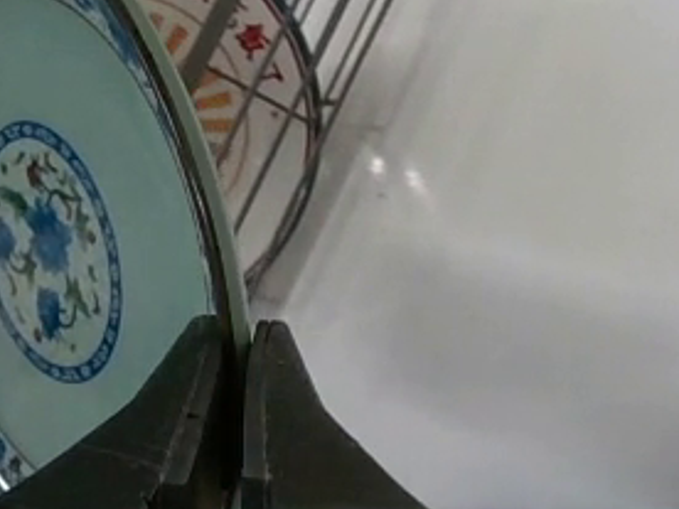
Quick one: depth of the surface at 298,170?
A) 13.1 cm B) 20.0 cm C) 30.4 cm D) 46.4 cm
D
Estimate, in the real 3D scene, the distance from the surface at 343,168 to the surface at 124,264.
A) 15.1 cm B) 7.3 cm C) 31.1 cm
C
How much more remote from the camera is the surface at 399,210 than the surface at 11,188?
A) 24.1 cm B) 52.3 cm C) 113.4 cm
A
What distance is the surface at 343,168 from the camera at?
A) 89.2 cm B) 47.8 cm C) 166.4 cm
B
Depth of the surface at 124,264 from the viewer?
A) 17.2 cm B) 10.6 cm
A
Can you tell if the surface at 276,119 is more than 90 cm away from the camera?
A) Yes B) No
B
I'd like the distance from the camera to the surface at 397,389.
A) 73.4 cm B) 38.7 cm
B
